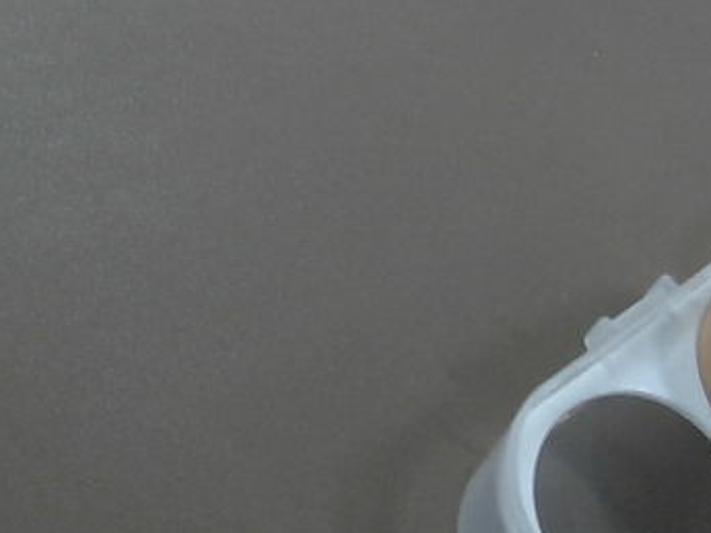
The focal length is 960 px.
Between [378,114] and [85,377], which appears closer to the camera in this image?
[85,377]

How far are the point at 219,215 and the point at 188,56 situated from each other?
45mm

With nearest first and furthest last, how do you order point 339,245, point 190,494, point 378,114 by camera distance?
point 190,494
point 339,245
point 378,114

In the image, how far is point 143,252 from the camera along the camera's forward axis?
0.205 meters

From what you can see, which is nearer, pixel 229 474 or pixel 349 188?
pixel 229 474

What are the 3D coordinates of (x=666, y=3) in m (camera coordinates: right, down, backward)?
(0.094, -0.080, -0.281)

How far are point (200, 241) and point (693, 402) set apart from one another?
0.350ft

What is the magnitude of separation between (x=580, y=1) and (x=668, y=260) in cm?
8.7

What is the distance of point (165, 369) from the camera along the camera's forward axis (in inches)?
7.64

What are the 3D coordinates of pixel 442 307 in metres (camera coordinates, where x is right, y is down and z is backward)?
(0.019, 0.009, -0.213)

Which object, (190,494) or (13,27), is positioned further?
(13,27)

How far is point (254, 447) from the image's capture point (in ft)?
0.623

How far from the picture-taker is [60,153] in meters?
0.213

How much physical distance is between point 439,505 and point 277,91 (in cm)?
10.5

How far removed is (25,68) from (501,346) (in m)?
0.123

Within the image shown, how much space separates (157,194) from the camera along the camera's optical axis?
0.213 metres

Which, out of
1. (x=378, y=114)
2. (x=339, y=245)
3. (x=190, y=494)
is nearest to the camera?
(x=190, y=494)

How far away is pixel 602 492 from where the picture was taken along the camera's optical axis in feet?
0.645

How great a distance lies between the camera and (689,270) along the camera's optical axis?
0.233 metres

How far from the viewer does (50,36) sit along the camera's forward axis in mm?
228

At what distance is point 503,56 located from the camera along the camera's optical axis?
25.5 cm

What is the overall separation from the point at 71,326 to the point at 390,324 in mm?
64

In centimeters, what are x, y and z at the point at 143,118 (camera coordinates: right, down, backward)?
(-4.7, -3.3, -22.2)
